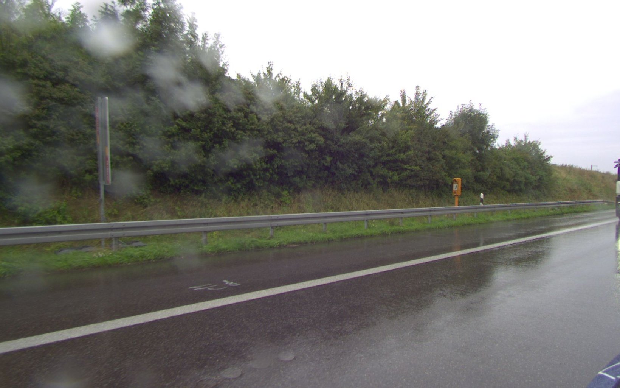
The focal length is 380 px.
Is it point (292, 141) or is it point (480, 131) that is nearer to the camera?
point (292, 141)

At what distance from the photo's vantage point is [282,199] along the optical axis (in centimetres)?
1548

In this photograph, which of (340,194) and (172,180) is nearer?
(172,180)

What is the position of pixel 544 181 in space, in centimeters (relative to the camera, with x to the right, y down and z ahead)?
(2050, -108, 3275)

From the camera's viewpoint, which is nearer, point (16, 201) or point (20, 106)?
point (16, 201)

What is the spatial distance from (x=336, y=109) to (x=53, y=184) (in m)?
11.7

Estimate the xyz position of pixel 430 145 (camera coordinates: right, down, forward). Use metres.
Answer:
(7.45, -2.85, 23.12)

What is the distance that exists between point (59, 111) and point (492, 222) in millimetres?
17985

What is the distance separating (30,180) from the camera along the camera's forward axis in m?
10.5

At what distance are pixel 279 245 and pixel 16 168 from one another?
807 centimetres

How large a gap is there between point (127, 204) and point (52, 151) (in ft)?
8.18

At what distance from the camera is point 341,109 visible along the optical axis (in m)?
17.9

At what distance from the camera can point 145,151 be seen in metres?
12.2

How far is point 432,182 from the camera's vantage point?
23.0 m

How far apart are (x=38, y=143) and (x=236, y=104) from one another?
21.3 feet

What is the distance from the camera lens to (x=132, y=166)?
12.5 m

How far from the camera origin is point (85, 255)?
24.5 ft

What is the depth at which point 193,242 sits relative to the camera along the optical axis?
8881mm

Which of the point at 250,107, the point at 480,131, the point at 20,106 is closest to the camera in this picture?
the point at 20,106

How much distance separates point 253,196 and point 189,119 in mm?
3798

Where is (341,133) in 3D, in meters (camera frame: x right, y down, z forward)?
(1.66, -3.02, 19.57)

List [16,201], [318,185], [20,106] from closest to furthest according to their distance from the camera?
[16,201], [20,106], [318,185]

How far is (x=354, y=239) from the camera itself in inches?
470
